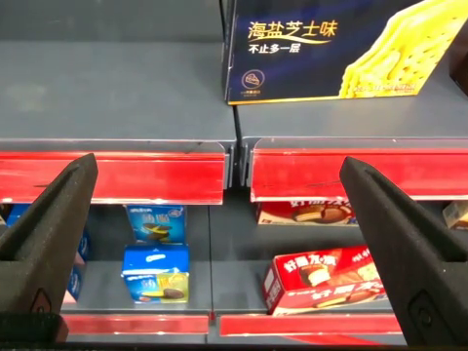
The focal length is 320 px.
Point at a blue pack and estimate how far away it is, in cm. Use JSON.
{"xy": [155, 267], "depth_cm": 46.0}
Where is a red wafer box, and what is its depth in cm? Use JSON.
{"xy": [322, 279], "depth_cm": 46.3}
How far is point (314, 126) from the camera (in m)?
0.229
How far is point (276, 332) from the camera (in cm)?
55.4
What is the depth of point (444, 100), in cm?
24.5
